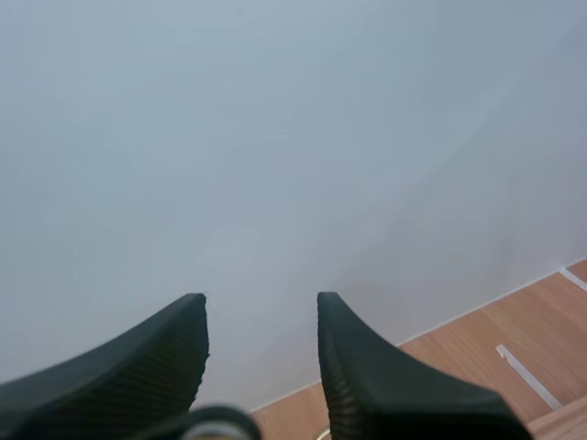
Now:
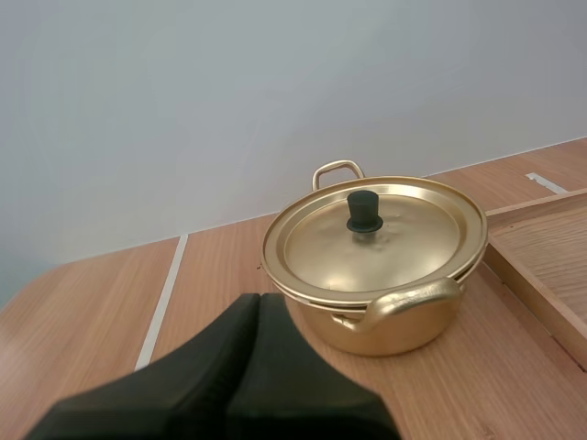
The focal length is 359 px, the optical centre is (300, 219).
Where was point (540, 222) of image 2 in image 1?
out of view
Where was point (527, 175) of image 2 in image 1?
[497, 349]
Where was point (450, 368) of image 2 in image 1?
out of view
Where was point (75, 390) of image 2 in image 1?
out of view
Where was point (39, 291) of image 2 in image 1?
out of view
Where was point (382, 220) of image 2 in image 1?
out of view
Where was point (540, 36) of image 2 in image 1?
[501, 231]
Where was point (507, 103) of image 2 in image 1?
[473, 279]
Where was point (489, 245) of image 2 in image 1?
out of view
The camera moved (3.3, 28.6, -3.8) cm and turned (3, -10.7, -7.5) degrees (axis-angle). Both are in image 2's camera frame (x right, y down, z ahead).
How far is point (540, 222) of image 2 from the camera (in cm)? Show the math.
In image 1: out of view, so can't triangulate
Estimated depth ≈ 33.8 cm
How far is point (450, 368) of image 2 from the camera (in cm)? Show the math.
In image 1: out of view, so can't triangulate
Estimated depth ≈ 24.2 cm
